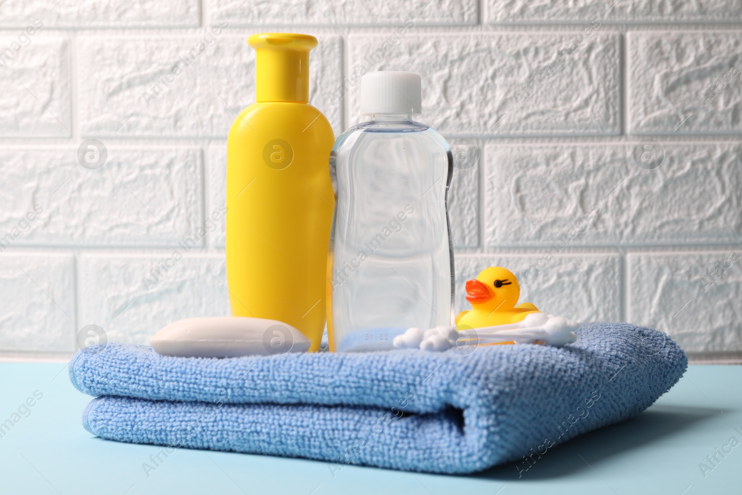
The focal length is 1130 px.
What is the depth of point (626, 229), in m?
0.84
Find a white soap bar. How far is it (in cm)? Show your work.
Location: (228, 338)
Opposite edges: (149, 340), (308, 338)
Apparent span = sqrt((308 - 149)^2 + (340 - 338)^2) = 159 px
Physical span ≈ 8.2 cm
Distance = focal length * physical span / apparent span = 1130 * 8.2 / 159 = 58.3 cm
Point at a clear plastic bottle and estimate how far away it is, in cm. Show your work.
Location: (389, 220)
Opposite edges: (383, 350), (396, 71)
Apparent span = sqrt((396 - 383)^2 + (350 - 71)^2) = 279 px
Physical span ≈ 15.8 cm
Distance = focal length * physical span / apparent span = 1130 * 15.8 / 279 = 64.0 cm
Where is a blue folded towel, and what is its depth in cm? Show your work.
Location: (381, 398)
Opposite edges: (87, 408), (680, 376)
Apparent span = sqrt((680 - 87)^2 + (408 - 376)^2) = 594 px
Physical span ≈ 28.4 cm
Distance = focal length * physical span / apparent span = 1130 * 28.4 / 594 = 54.0 cm
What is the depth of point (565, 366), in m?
0.55
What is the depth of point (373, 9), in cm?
84.4
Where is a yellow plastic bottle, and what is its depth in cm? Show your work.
Location: (280, 193)
Opposite edges: (280, 33), (280, 320)
Apparent span = 320 - 33 = 287 px
Physical span ≈ 16.5 cm
Distance = focal length * physical span / apparent span = 1130 * 16.5 / 287 = 65.0 cm
